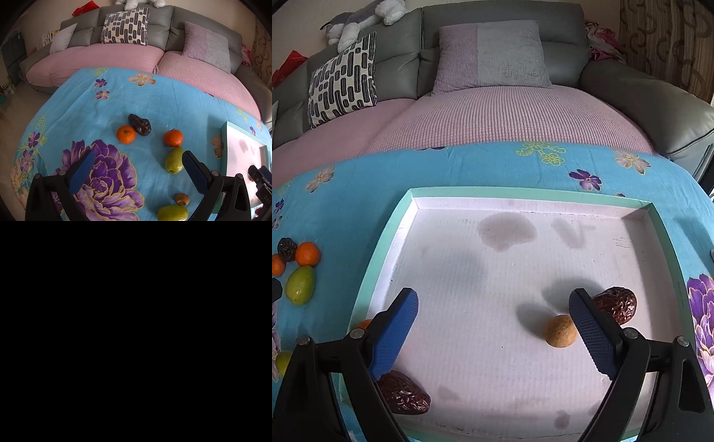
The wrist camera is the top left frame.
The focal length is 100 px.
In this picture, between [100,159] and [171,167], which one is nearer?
[171,167]

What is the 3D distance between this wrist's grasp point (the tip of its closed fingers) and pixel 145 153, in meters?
0.067

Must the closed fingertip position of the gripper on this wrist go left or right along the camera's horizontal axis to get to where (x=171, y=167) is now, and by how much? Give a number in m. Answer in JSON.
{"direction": "right", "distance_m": 0.055}

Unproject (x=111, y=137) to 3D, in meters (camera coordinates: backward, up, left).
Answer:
(-0.204, -0.037, 0.053)

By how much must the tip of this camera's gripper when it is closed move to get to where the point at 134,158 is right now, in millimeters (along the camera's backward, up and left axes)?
(-51, -36, 6)

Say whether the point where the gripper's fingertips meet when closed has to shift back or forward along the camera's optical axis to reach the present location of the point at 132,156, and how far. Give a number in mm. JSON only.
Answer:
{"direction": "forward", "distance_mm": 54}

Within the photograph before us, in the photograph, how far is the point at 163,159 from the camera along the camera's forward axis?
0.598ft

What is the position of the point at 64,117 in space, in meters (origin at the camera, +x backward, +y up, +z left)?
(-0.220, 0.006, 0.188)

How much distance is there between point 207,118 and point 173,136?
14.9 cm

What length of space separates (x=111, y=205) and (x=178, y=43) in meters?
1.008

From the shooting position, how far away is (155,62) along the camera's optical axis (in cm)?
52.4

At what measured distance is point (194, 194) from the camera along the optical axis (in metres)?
0.137

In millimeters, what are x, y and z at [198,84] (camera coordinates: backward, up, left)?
(-372, 153, -258)

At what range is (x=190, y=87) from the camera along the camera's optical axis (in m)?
0.322

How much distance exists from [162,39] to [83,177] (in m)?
0.986

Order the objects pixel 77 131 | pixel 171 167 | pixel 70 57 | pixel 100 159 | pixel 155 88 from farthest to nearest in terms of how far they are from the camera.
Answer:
1. pixel 70 57
2. pixel 155 88
3. pixel 77 131
4. pixel 100 159
5. pixel 171 167

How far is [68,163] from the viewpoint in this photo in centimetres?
15.8

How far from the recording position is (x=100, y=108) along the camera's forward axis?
24.6 cm

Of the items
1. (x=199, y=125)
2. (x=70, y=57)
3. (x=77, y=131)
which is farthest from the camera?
(x=70, y=57)

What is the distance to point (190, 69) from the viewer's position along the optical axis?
0.430 m

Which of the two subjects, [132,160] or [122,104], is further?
[122,104]

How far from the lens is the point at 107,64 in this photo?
435 millimetres

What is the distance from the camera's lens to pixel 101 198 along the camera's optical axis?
13.1 cm

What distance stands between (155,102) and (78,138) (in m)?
0.206

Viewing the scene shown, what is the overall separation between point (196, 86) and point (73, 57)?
77.1cm

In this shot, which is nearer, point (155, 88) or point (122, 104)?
point (122, 104)

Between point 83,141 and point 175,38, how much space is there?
0.953m
